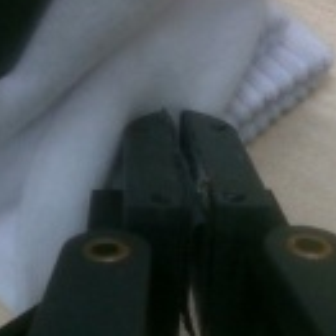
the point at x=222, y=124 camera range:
9.0 cm
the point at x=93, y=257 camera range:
6.6 cm
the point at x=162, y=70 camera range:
9.2 cm
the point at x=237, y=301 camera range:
7.5 cm
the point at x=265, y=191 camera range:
7.5 cm
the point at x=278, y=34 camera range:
10.8 cm
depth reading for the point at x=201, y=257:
7.5 cm
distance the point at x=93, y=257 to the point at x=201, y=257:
1.6 cm
